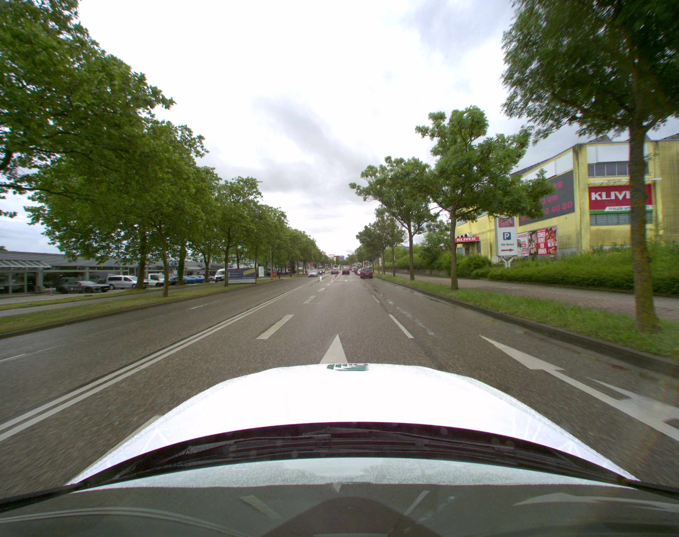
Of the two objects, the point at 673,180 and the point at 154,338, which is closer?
the point at 154,338

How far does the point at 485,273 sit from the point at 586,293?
1134 centimetres

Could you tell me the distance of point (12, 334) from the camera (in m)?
7.83

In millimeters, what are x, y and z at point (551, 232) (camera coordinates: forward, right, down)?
(24441, 19931, -3217)

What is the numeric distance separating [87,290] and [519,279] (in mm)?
40593

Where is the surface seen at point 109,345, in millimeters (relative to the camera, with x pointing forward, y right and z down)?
(5684, -5261, 1729)

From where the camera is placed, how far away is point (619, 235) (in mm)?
23177

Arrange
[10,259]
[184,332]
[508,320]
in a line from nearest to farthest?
[184,332]
[508,320]
[10,259]

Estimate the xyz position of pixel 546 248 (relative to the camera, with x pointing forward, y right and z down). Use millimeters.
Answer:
(25190, 20021, -1758)

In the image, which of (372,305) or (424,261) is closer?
(372,305)

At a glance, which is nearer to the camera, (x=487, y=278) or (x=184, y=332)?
(x=184, y=332)

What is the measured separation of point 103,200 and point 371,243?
32582 mm

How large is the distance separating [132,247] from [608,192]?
46171 mm

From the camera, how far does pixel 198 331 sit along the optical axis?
6.54 metres

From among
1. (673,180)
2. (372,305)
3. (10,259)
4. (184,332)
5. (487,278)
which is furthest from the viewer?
(10,259)

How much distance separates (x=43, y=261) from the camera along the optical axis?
2743 cm

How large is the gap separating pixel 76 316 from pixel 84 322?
0.81 meters

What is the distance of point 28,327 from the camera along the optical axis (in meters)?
8.42

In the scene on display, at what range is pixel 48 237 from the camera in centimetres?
1839

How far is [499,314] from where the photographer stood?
25.9 feet

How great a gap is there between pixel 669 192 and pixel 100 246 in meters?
52.6

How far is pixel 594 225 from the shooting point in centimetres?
2322

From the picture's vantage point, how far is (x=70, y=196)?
460 inches
